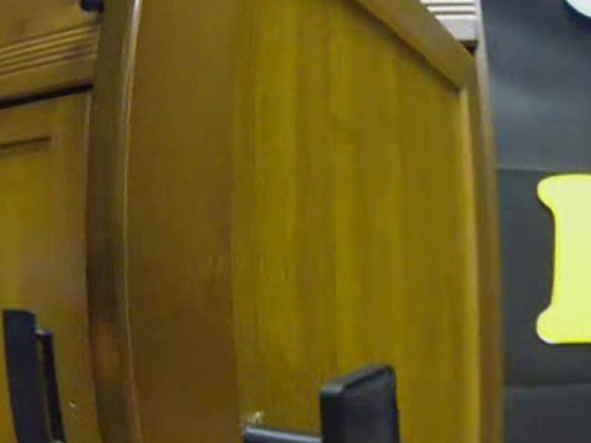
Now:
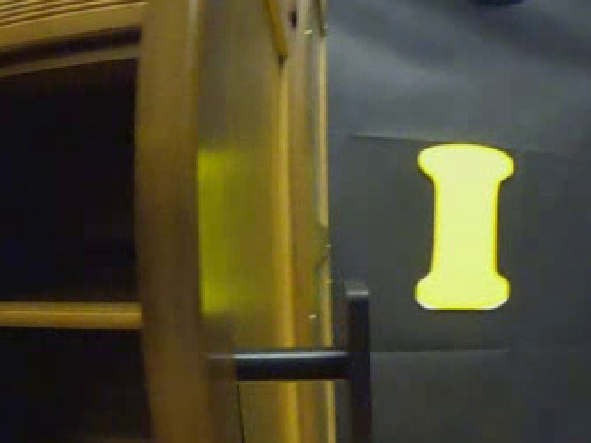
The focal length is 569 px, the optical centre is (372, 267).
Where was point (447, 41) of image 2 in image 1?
[558, 68]
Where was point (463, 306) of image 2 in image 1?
[583, 339]
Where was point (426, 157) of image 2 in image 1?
[545, 188]
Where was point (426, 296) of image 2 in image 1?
[547, 330]
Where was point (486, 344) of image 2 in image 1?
out of view
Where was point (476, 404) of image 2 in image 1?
out of view
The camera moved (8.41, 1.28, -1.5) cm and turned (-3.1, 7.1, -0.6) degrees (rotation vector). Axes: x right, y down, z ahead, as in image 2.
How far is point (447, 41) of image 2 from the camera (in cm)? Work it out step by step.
Same point in image 1: (558, 68)
Lens distortion: too large to triangulate
Depth ~ 95.1 cm
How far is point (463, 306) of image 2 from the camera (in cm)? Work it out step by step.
Same point in image 1: (583, 339)
Lens distortion: too large to triangulate
Depth ~ 99.4 cm
